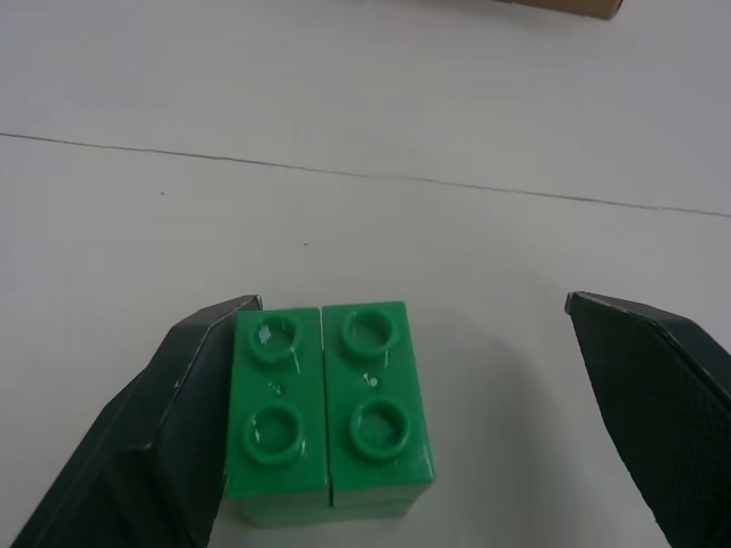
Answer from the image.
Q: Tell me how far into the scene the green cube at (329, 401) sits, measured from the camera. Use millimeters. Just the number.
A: 80
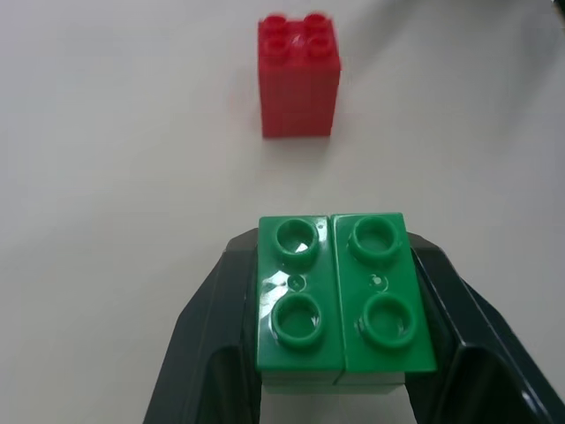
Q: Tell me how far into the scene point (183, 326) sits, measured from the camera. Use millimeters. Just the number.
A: 62
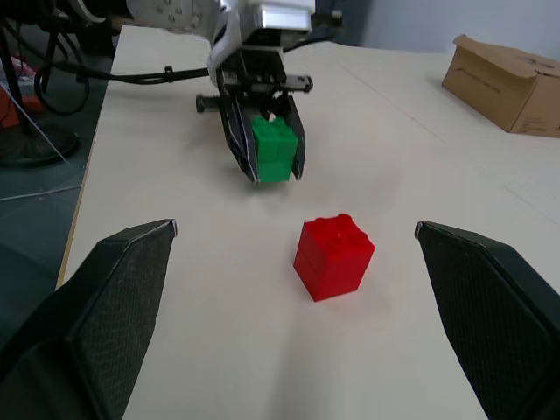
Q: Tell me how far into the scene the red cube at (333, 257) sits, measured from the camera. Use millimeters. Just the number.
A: 180
